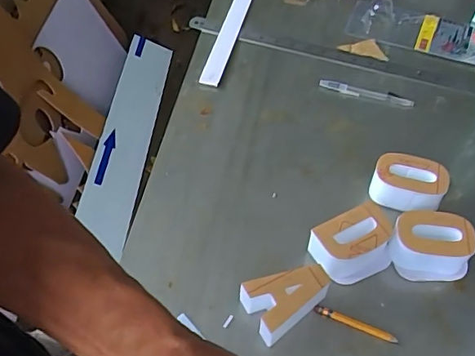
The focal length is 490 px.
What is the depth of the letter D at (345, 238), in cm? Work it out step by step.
Opposite edges: (316, 262), (391, 225)
Actual size across the line of sight ≈ 9.4 cm
Size in the image = √((391 − 316)² + (262 − 225)²) = 84 px
Depth = focal length × actual size ÷ size in the image = 490 × 9.4 ÷ 84 = 54.8 cm
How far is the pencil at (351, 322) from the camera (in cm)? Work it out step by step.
Opposite edges: (314, 307), (398, 341)
Actual size across the line of sight ≈ 9.5 cm
Size in the image = √((398 − 314)² + (341 − 307)²) = 91 px
Depth = focal length × actual size ÷ size in the image = 490 × 9.5 ÷ 91 = 51.2 cm
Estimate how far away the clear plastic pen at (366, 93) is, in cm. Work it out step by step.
Opposite edges: (318, 84), (414, 103)
Actual size across the line of sight ≈ 14.3 cm
Size in the image = √((414 − 318)² + (103 − 84)²) = 98 px
Depth = focal length × actual size ÷ size in the image = 490 × 14.3 ÷ 98 = 71.5 cm
